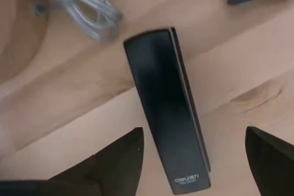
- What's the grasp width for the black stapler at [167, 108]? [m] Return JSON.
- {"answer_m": 0.029}
